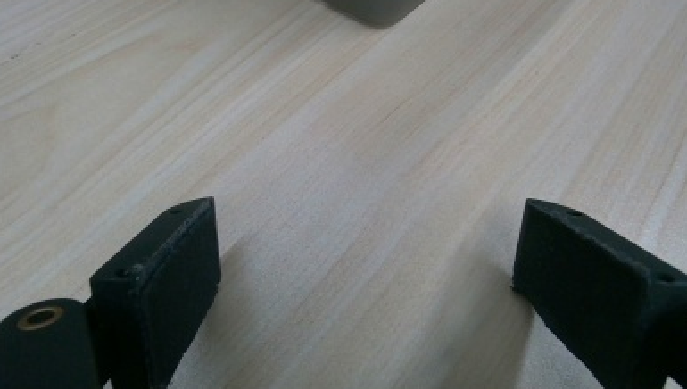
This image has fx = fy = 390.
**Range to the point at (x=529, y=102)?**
13.6 cm

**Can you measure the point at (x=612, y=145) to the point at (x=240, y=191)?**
12.1 cm

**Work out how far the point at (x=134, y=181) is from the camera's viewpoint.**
11.8 cm

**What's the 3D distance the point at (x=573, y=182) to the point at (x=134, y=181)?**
13.6 cm

